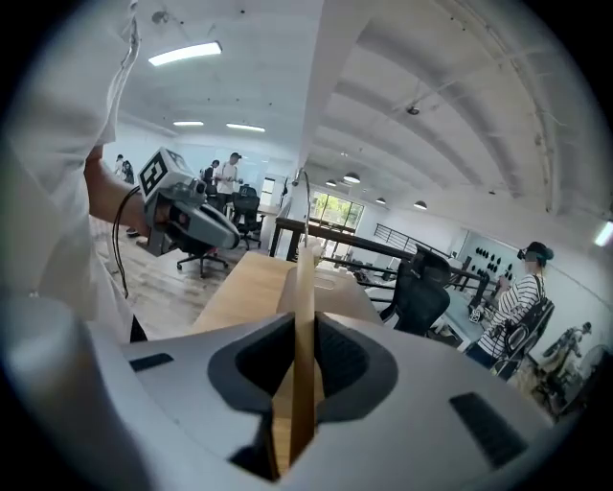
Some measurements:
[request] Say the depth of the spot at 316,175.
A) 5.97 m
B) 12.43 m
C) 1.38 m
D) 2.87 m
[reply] A) 5.97 m
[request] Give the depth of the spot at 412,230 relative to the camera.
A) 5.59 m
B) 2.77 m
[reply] A) 5.59 m
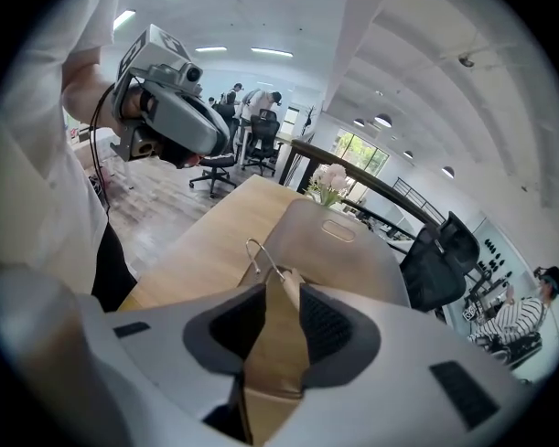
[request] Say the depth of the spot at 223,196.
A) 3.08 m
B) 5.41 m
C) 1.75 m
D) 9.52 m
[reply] C) 1.75 m
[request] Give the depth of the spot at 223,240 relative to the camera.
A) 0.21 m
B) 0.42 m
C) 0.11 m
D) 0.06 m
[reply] B) 0.42 m
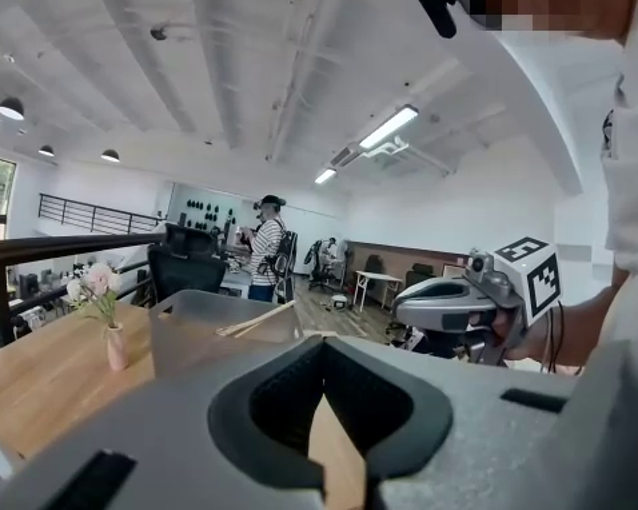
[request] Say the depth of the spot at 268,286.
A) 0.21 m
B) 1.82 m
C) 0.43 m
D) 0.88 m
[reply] B) 1.82 m
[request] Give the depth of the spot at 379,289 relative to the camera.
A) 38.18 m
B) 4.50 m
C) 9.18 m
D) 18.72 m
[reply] B) 4.50 m
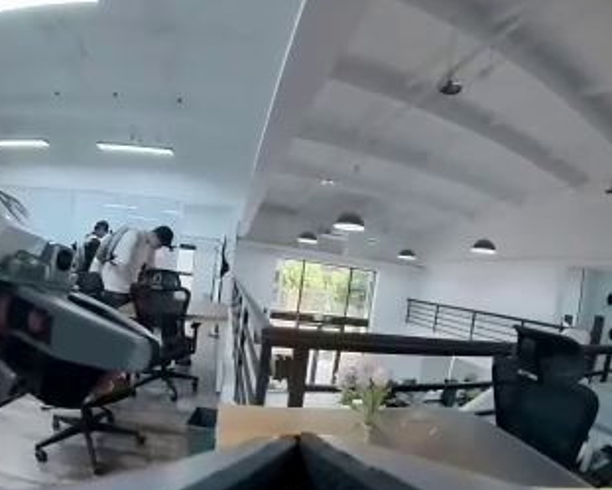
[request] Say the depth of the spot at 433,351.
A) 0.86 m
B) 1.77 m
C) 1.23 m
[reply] C) 1.23 m
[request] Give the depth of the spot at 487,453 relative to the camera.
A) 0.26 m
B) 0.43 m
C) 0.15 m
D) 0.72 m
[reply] B) 0.43 m
